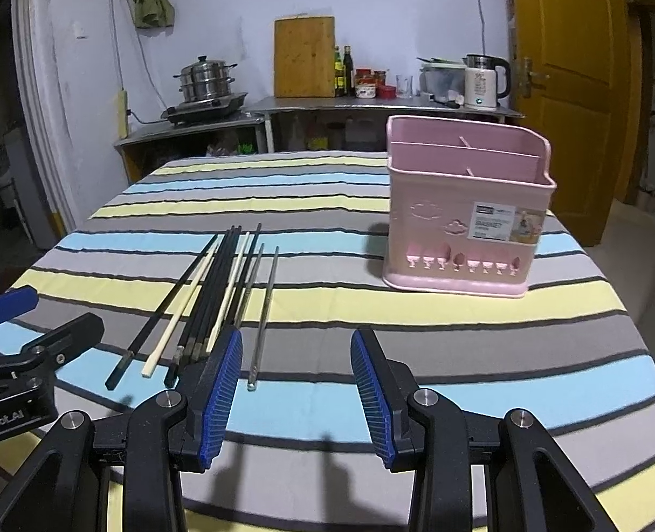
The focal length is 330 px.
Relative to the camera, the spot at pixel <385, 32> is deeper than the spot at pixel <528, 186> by 45.2 in.
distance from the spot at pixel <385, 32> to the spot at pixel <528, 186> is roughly 63.4 in
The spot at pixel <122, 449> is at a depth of 2.3 in.
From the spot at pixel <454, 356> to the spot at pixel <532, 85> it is 60.3 in.
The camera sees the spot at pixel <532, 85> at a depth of 45.0 in.
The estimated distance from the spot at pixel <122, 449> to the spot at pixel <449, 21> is 76.3 in.
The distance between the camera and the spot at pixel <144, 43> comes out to 53.5 in.
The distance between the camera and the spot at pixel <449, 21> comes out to 51.1 in.
